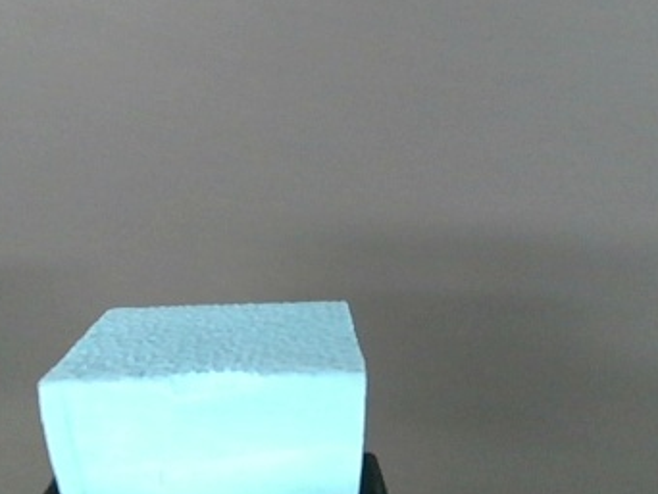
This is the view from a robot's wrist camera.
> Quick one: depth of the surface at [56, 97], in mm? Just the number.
352
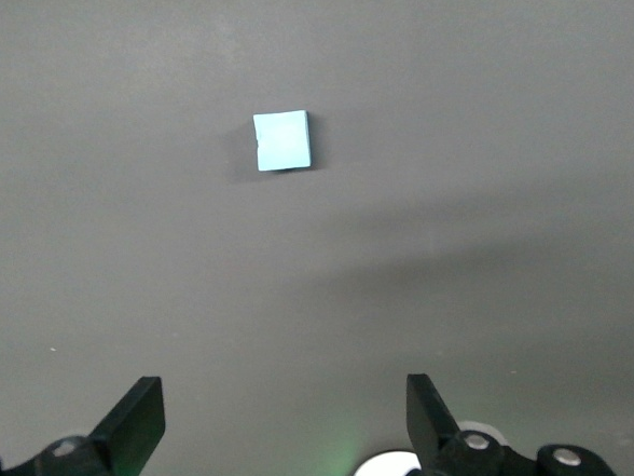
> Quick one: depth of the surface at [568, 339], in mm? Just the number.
606
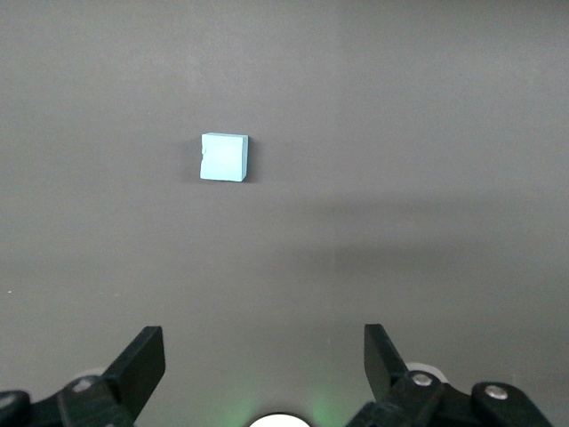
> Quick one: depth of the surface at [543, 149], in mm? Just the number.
536
